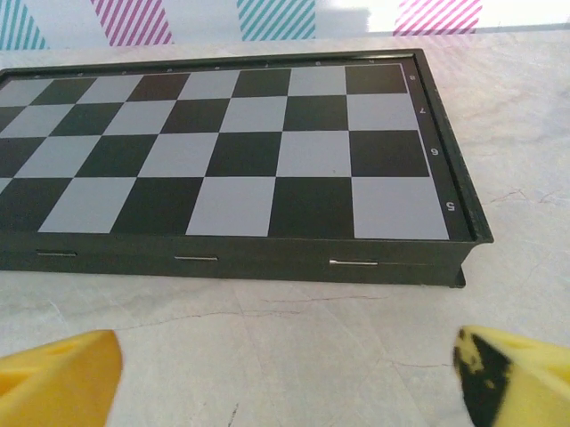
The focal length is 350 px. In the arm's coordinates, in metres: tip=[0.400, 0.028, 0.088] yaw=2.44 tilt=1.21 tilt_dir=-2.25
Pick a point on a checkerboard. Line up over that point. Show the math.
Checkerboard: at (223, 151)
Going straight down, the gripper lands at: (298, 418)
Error right in the picture ~ -0.038 m
Error up in the picture ~ 0.130 m
Picture right, in the arm's axes = (cos(yaw), sin(yaw)) = (cos(2.44), sin(2.44)) = (-0.764, 0.645)
Picture up, in the arm's axes = (-sin(yaw), cos(yaw)) = (-0.645, -0.764)
Move = error right * picture right + error up * picture up = -0.038 * (-0.764, 0.645) + 0.130 * (-0.645, -0.764) = (-0.055, -0.124) m
New position = tip + move = (0.400, 0.028) + (-0.055, -0.124) = (0.345, -0.096) m
Distance to move = sqrt((-0.055)**2 + (-0.124)**2) = 0.136 m
Already lined up (within 0.02 m)? 0.136 >= 0.02, so no
